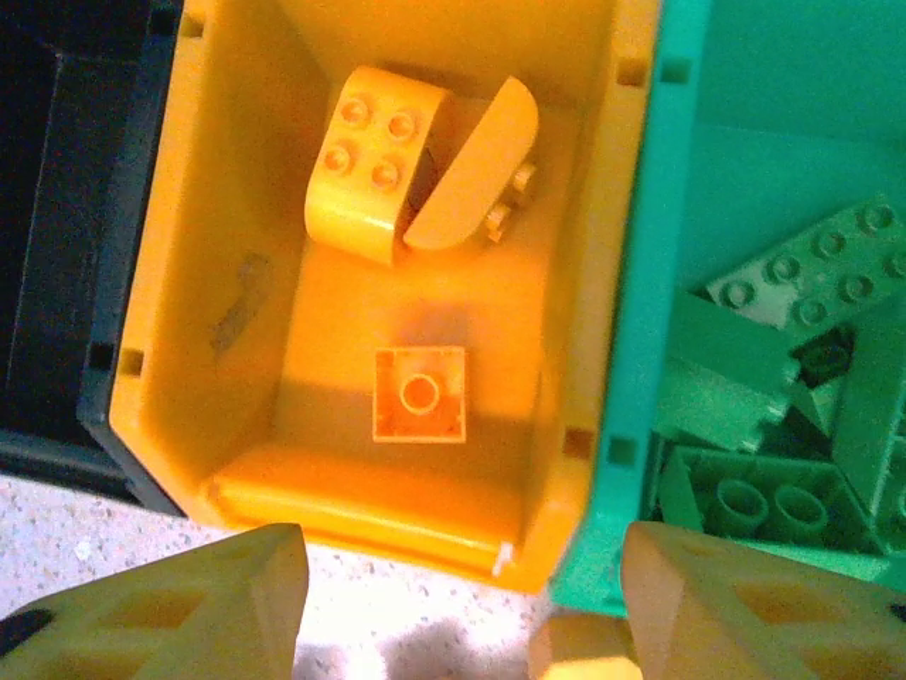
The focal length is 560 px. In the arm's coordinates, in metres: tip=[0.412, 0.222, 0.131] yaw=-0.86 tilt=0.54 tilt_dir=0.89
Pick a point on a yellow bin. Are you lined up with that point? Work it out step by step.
Yellow bin: pixel (256, 329)
Going straight down, the gripper lands at: (494, 460)
Offset right in the picture ~ -0.080 m
Offset up in the picture ~ 0.049 m
Picture right, in the arm's axes = (cos(yaw), sin(yaw)) = (cos(-0.86), sin(-0.86)) = (0.652, -0.758)
Picture up, in the arm's axes = (-sin(yaw), cos(yaw)) = (0.758, 0.652)
Move = offset right * picture right + offset up * picture up = -0.080 * (0.652, -0.758) + 0.049 * (0.758, 0.652) = (-0.015, 0.093) m
Goal = tip + move = (0.412, 0.222) + (-0.015, 0.093) = (0.397, 0.315) m
Length of the move = sqrt((-0.015)**2 + 0.093**2) = 0.094 m
Lined up (within 0.02 m)? 0.094 >= 0.02, so no
